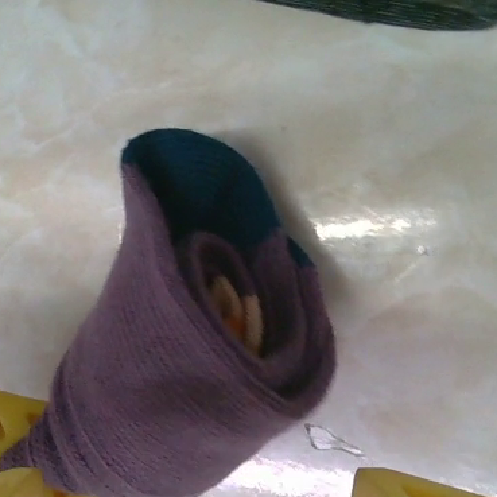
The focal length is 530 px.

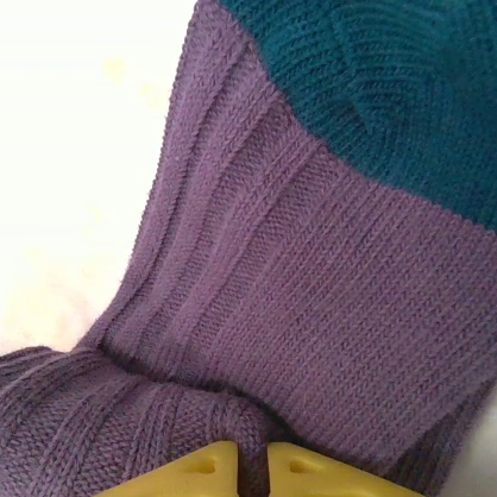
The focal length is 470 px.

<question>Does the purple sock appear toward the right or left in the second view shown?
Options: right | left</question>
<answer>right</answer>
